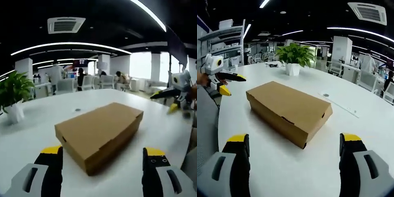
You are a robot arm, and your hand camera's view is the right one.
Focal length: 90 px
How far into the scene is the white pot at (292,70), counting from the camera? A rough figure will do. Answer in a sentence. Seen from the camera, the white pot at (292,70) lies at a depth of 800 mm.
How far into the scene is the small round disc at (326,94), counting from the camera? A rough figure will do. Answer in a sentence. Seen from the camera, the small round disc at (326,94) lies at a depth of 531 mm.
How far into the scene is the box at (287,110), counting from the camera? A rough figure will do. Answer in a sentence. Seen from the camera, the box at (287,110) lies at a depth of 238 mm.
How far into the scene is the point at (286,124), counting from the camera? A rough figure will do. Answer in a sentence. Seen from the camera, the point at (286,124) lies at a depth of 216 mm.
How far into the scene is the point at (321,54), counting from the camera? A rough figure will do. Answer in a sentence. Seen from the camera, the point at (321,54) lies at a depth of 5642 mm.
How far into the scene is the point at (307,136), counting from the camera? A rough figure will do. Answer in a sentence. Seen from the camera, the point at (307,136) lies at a depth of 183 mm.
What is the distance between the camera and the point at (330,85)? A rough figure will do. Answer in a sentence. From where the picture was taken, the point at (330,85) is about 694 mm away.
